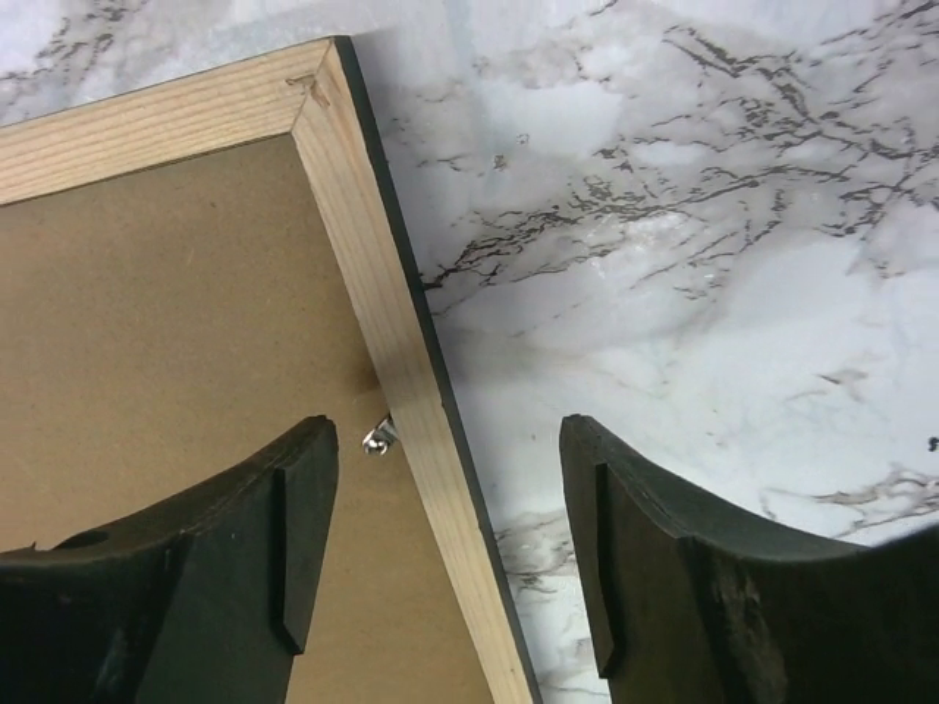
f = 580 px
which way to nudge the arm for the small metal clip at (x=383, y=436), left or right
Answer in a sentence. To grasp the small metal clip at (x=383, y=436), the jaws have to slide left.
